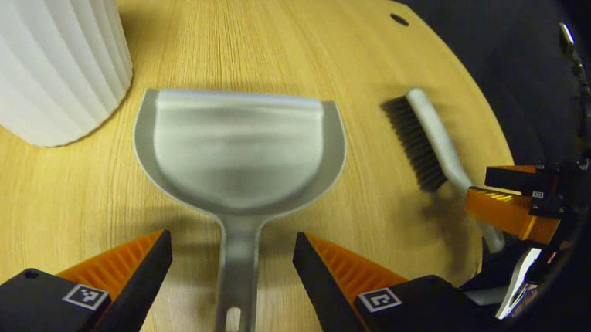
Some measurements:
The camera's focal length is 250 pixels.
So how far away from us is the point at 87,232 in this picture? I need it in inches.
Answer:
6.2 inches.
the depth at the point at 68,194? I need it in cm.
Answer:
16.0 centimetres.
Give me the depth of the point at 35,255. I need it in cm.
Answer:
12.5 centimetres.
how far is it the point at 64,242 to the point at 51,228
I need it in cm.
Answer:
2.3 centimetres.
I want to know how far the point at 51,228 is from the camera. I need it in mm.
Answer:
143 millimetres.
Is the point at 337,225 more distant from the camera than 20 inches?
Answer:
Nope.
